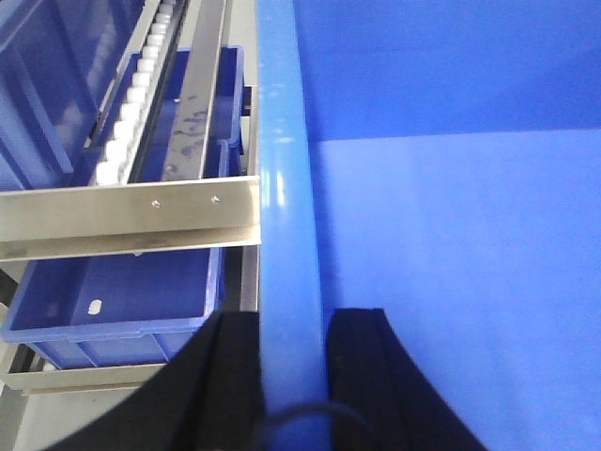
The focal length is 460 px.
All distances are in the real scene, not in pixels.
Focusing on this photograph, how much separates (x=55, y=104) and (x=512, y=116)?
1.332 ft

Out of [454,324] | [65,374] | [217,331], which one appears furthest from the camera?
[65,374]

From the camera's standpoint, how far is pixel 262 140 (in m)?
0.12

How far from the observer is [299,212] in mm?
104

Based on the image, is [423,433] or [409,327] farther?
[409,327]

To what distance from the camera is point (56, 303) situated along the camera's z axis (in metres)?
0.88

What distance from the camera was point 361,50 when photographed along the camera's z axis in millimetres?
260

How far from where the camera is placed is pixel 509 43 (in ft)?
0.88

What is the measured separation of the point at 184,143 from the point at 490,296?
0.33m

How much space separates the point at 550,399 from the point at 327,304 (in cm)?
14.1

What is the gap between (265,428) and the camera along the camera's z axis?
8.5 cm

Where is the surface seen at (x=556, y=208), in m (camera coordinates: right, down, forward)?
(0.186, 0.002, 0.325)

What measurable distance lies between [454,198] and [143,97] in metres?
0.43

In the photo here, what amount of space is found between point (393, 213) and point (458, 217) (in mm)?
41

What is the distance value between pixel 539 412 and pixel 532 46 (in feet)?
0.69

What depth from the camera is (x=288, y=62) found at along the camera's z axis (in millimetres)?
139

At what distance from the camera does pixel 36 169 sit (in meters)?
0.44

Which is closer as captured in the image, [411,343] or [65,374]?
[411,343]

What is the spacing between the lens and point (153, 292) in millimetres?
916

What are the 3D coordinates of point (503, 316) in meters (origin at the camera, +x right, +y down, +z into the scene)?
(0.126, 0.065, 0.275)

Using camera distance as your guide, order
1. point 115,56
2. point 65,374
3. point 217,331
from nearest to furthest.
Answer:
point 217,331, point 115,56, point 65,374

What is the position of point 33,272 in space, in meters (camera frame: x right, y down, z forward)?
(-0.436, 0.115, 0.801)

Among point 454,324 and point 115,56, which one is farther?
point 115,56
